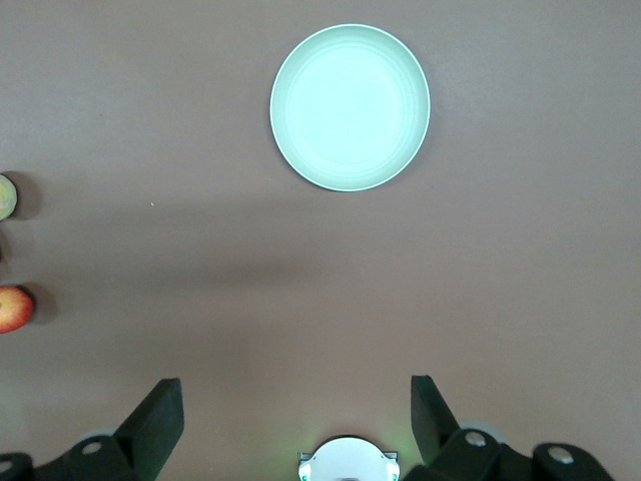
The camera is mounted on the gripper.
To get to the fruit at (16, 305) in this view, which way must the plate at (351, 102) slide, left or right?
Answer: left
Looking at this image, is the plate at (351, 102) narrow enough for a gripper whose fingers open to 10 centimetres?
Answer: no
In the image, does the fruit at (16, 305) appear up or down from the plate at (351, 102)?
Answer: down
